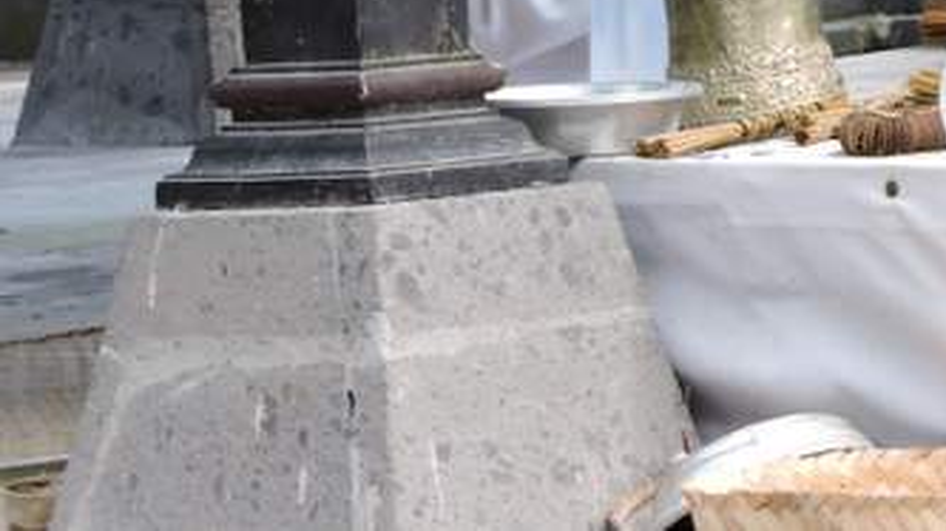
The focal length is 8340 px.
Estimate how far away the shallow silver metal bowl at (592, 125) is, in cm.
805.1
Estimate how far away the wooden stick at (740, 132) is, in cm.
795.1
